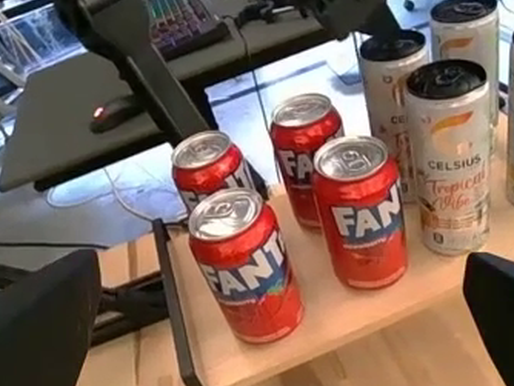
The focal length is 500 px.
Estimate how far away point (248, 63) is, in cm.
94.2
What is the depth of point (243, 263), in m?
0.345
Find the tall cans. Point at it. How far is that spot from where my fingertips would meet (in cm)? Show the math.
Where the fingertips would meet: pixel (295, 270), depth ≈ 10.9 cm
Tall cans: pixel (447, 156), depth ≈ 35.8 cm
Forward = object depth − fingertip depth = 35.8 − 10.9 = 24.9 cm
Right of the fingertips ≈ 13.3 cm
Down from the fingertips ≈ -4.0 cm
Distance = √(forward² + right² + down²) = √(24.9² + 13.3² + (-4.0)²) = 28.5 cm
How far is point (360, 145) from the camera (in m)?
0.373
